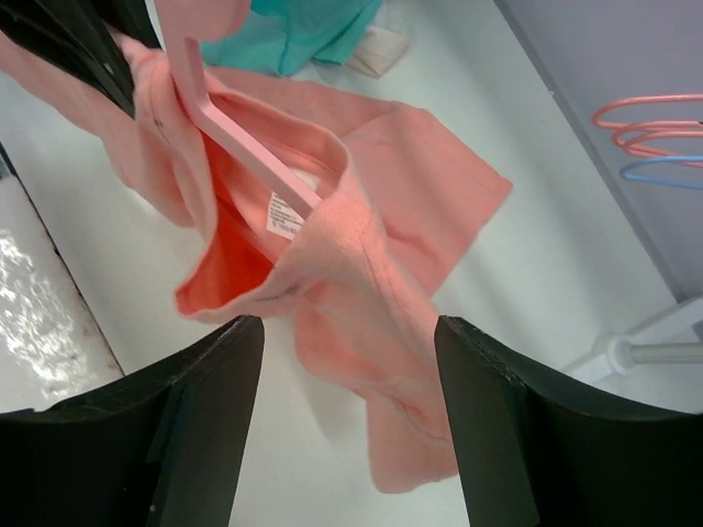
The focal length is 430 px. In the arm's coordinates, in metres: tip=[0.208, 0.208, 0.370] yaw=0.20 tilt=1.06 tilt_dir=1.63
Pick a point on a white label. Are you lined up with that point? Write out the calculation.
White label: pixel (283, 222)
Where the gripper would land, going straight down: (275, 338)
Gap right in the image ~ -0.016 m
Gap up in the image ~ 0.057 m
Image right, in the arm's axes = (cos(yaw), sin(yaw)) = (cos(0.20), sin(0.20)) = (0.980, 0.199)
Image up, in the arm's axes = (-sin(yaw), cos(yaw)) = (-0.199, 0.980)
Move = gap right * image right + gap up * image up = -0.016 * (0.980, 0.199) + 0.057 * (-0.199, 0.980) = (-0.027, 0.053) m
Goal = tip + move = (0.208, 0.208) + (-0.027, 0.053) = (0.181, 0.261) m
Distance to move = sqrt((-0.027)**2 + 0.053**2) = 0.059 m
Lined up (within 0.02 m)? 0.059 >= 0.02, so no
